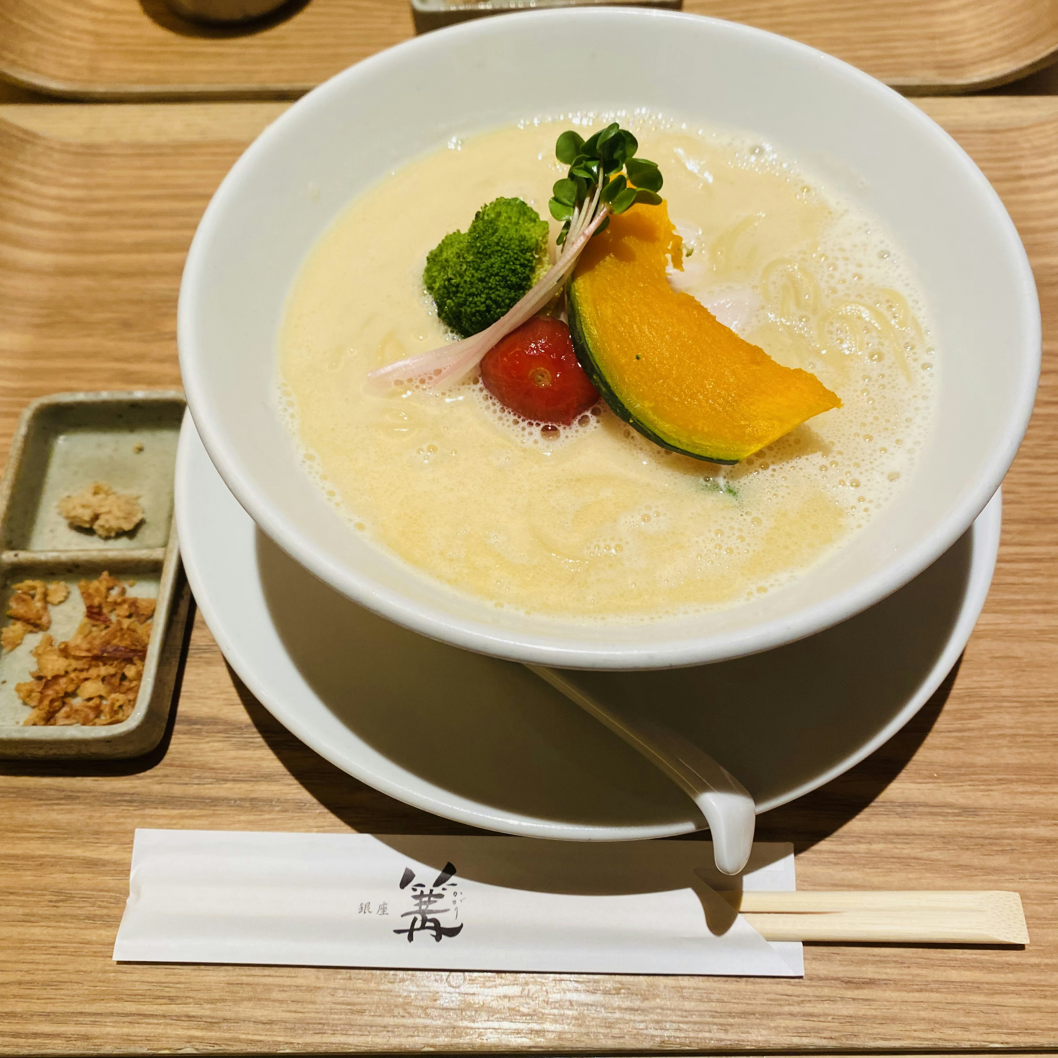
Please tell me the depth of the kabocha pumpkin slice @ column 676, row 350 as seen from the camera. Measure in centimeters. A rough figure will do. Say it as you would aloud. Twenty-seven centimetres.
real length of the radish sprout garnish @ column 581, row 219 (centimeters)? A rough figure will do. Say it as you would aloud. Nine centimetres.
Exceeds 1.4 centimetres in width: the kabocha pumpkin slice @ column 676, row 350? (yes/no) Yes.
